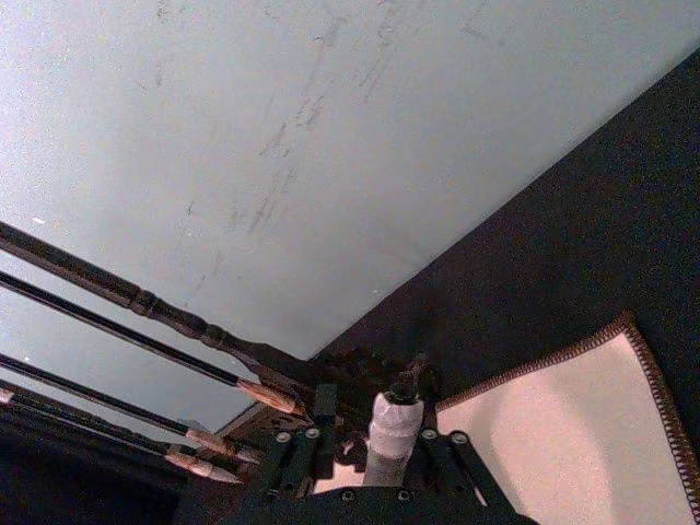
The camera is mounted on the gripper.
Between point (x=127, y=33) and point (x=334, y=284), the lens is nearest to point (x=127, y=33).
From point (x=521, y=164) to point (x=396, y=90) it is 0.112 m.
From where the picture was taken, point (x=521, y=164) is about 0.328 m away.
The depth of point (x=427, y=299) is 0.385 m.
